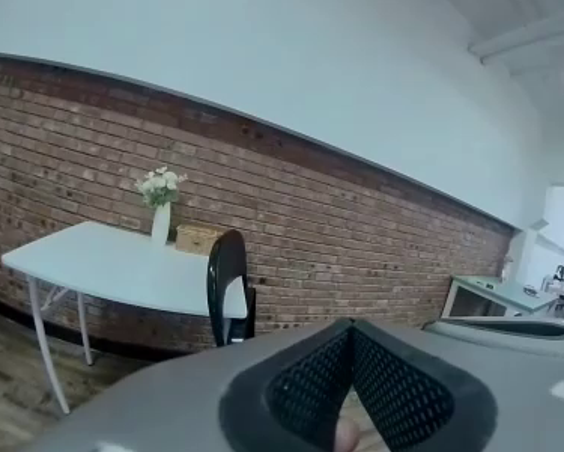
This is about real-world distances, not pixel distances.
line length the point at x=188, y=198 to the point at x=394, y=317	1653 millimeters
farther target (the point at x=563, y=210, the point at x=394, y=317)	The point at x=563, y=210
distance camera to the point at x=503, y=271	1974 millimeters
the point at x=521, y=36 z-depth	704 millimeters
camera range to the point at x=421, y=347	70 millimeters
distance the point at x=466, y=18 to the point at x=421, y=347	2569 millimeters
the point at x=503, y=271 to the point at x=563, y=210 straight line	2500 millimeters
